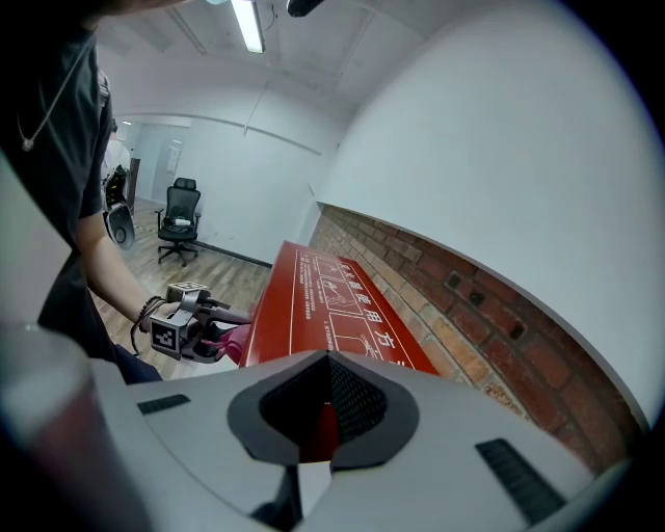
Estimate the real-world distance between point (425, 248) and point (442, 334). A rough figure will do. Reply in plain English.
The 3D distance between point (425, 248) and point (442, 334) comes to 27cm.
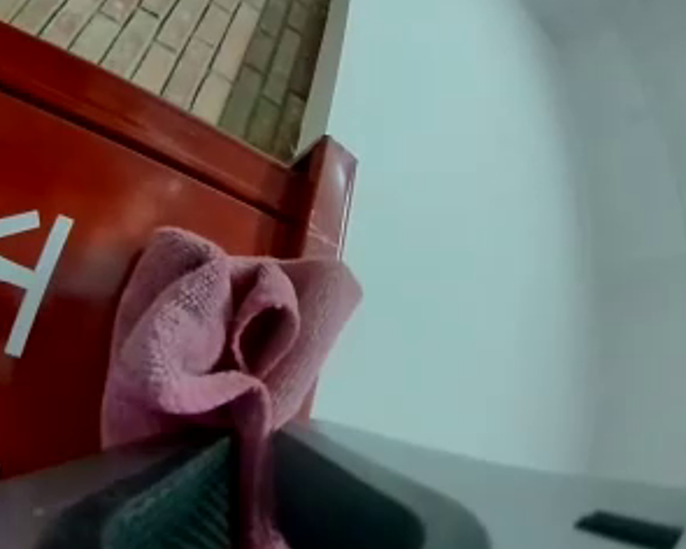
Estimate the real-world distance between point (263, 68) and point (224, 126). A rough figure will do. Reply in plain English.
The 3D distance between point (263, 68) and point (224, 126) comes to 19cm.
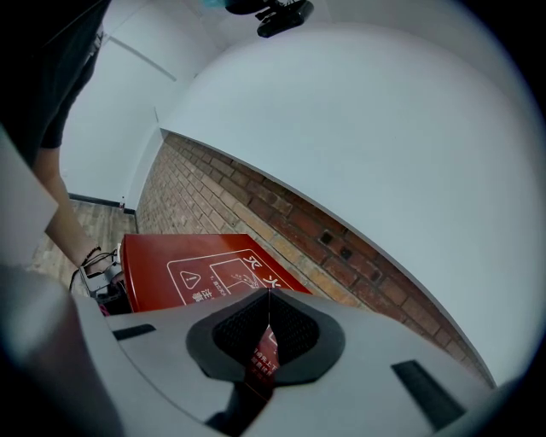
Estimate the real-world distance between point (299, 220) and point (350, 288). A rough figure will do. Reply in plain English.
The 3D distance between point (299, 220) and point (350, 288) comes to 28cm.
